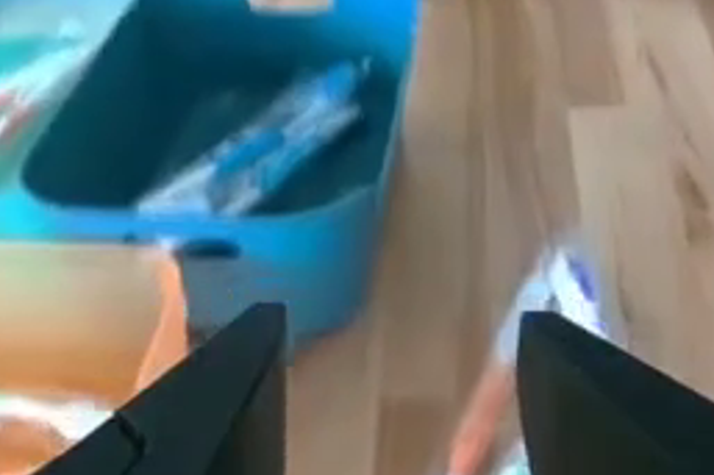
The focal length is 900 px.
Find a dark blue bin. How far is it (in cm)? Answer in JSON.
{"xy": [234, 29], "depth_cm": 49.6}
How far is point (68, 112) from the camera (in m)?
0.39
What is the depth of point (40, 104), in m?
0.52
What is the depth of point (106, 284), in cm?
34.2
